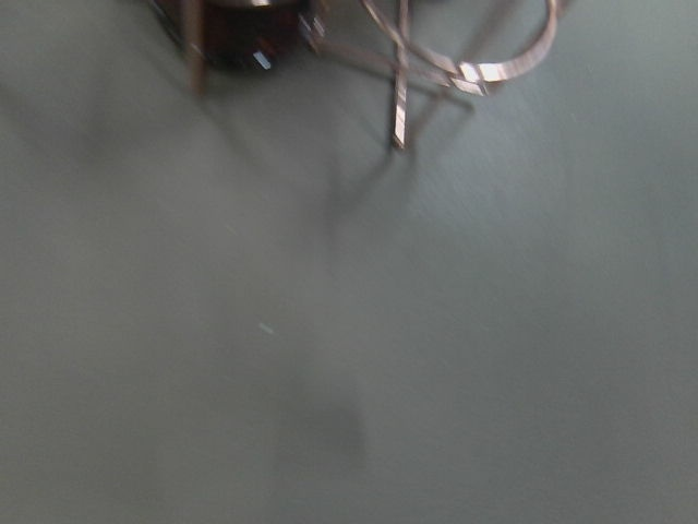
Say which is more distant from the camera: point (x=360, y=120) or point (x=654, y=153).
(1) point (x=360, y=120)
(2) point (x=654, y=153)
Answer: (2)
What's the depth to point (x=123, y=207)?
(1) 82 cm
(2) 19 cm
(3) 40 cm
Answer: (2)
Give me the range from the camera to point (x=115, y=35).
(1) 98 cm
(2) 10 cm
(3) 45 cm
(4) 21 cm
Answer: (4)
